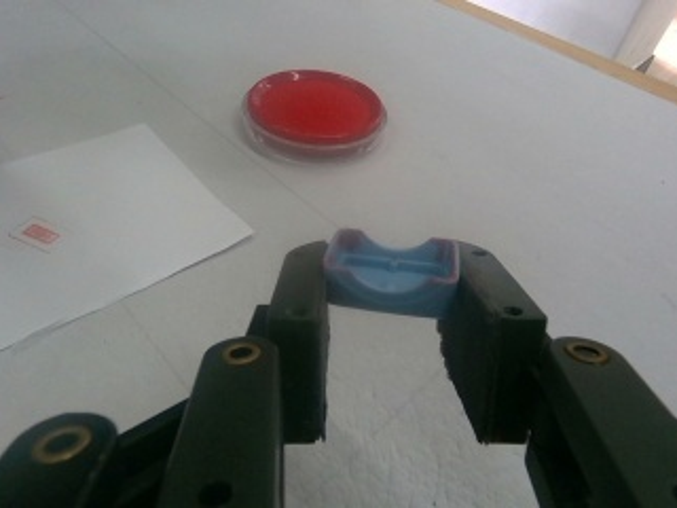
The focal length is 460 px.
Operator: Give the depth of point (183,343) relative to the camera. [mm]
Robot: Somewhere near 160mm.
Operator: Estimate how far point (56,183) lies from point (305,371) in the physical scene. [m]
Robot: Roughly 0.197m.
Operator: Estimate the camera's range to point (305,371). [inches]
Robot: The camera is 2.5in from point (305,371).
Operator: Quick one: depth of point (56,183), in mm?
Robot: Its depth is about 209mm.
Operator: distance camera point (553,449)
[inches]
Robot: The depth is 2.4in.
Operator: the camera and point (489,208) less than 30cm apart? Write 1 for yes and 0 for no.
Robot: 1
